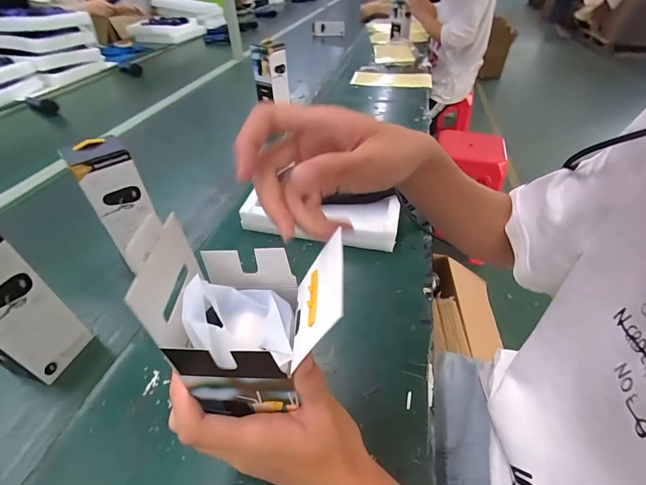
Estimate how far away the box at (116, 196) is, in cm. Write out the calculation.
Edge pixels: (64, 148), (137, 271)
Real span ≈ 22.7 cm
Apparent span = √((137 - 64)² + (271 - 148)²) = 143 px
Focal length ≈ 330 px
Distance from the camera = focal length · real span / apparent span = 330 · 22.7 / 143 = 52.4 cm
